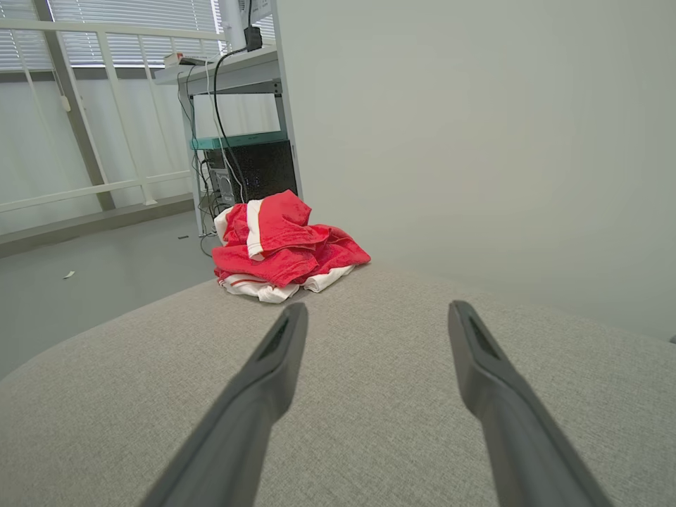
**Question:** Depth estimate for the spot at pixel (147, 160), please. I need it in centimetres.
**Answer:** Estimated at 230 cm.

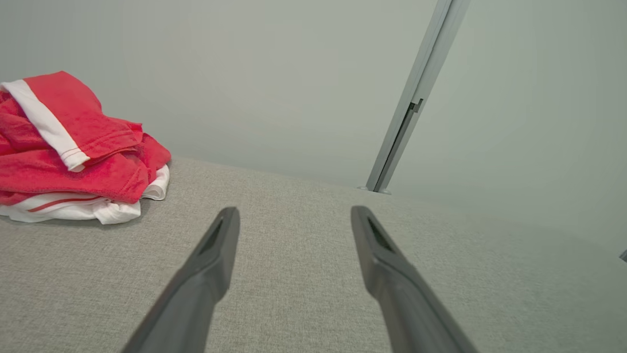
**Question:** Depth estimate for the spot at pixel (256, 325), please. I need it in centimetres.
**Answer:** Estimated at 21 cm.

